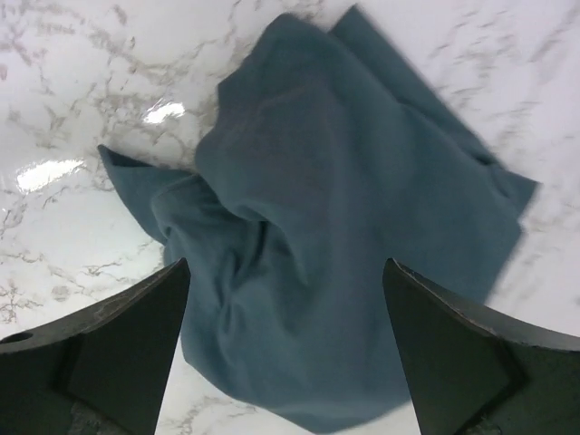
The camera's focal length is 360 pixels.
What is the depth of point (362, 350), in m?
0.25
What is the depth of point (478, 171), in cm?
27.0
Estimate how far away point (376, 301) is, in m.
0.25
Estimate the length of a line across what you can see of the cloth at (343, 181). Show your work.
True size ≈ 27.7 cm
Edges: (183, 346), (432, 92)
Apparent size = √((432 − 183)² + (346 − 92)²) = 356 px
